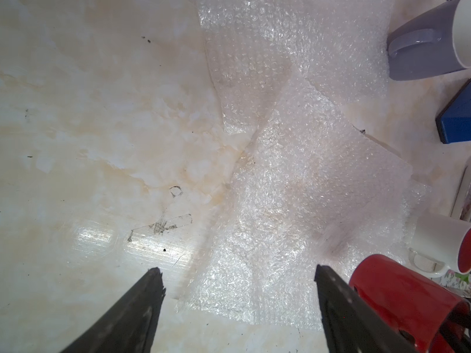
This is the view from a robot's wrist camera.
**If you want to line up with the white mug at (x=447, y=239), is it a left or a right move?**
right

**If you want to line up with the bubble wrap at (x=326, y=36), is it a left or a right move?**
right

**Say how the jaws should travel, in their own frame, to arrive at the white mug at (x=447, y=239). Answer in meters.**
0.364 m right, 0.163 m down and 0.190 m forward

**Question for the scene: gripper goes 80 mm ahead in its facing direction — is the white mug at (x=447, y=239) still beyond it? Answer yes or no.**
yes

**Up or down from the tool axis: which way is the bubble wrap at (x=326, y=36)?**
up

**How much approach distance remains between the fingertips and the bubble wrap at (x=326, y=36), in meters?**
0.253 m

